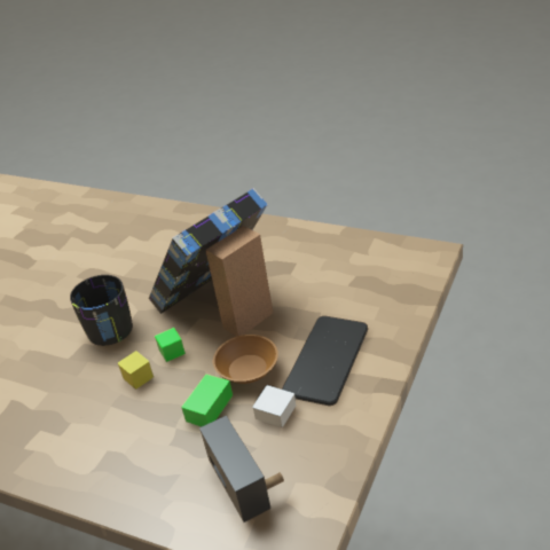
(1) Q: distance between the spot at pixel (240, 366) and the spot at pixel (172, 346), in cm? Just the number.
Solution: 9.6
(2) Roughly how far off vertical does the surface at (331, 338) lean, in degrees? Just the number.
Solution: 90
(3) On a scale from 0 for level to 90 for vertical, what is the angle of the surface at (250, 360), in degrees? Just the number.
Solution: 2
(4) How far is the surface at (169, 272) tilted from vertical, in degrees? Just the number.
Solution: 0
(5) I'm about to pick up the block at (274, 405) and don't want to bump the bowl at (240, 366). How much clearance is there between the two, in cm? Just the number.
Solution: 1.5
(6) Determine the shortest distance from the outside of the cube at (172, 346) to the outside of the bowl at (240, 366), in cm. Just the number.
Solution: 5.5
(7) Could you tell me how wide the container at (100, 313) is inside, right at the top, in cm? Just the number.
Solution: 7.1
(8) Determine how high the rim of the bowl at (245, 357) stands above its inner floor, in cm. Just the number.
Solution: 2.1
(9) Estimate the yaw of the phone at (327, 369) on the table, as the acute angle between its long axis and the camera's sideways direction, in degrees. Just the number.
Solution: 68
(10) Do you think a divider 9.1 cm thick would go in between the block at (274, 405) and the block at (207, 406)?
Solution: no
